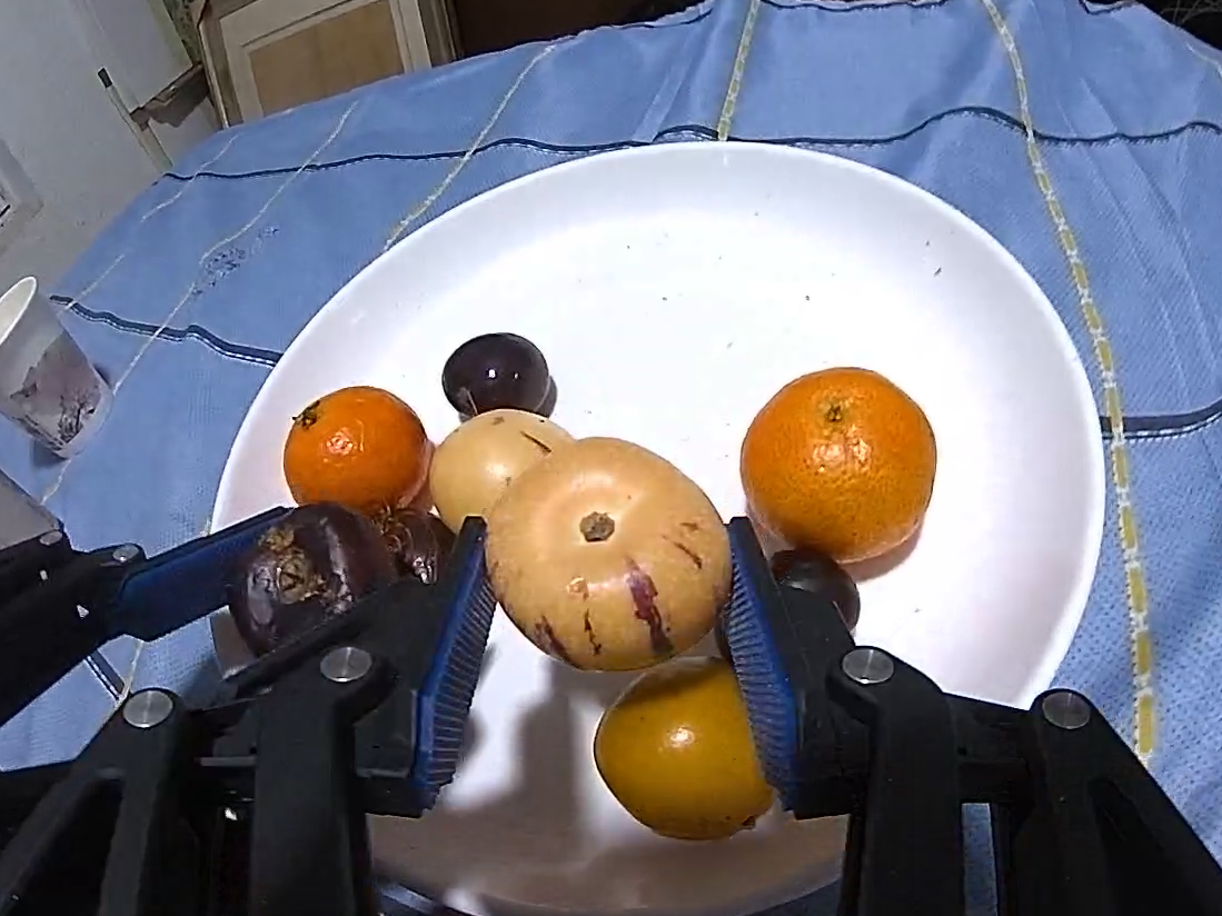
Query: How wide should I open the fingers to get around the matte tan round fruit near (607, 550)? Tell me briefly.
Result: Just about 3.7 cm.
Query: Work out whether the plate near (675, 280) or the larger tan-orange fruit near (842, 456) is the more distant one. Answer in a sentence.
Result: The plate is deeper.
